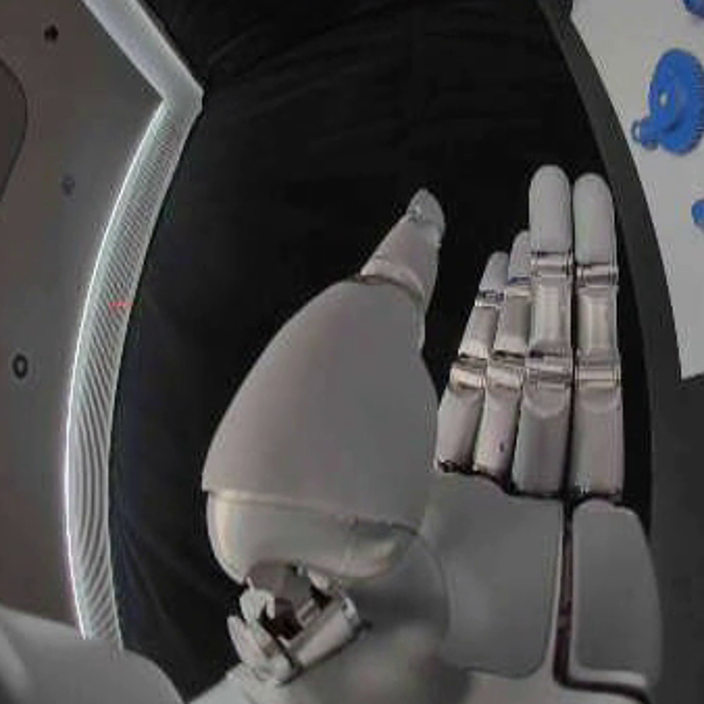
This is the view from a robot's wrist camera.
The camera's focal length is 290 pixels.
Please report the distance between the lens and the spot at (365,205). No need to be exact. Answer in a sentence. -> The camera's distance to the spot at (365,205) comes out to 77 centimetres.
Check if the spot at (196,65) is closer to camera than the spot at (413,36). -> nope
I need to know: is the spot at (275,261) over 54 centimetres from the camera? -> yep
Report the depth value at the spot at (392,57). No need to be exact. Answer in a sentence. -> Measured from the camera, the spot at (392,57) is 87 centimetres away.
please estimate depth for the spot at (178,169)
No need to be exact. Answer in a sentence. -> The photo places the spot at (178,169) at a depth of 134 centimetres.
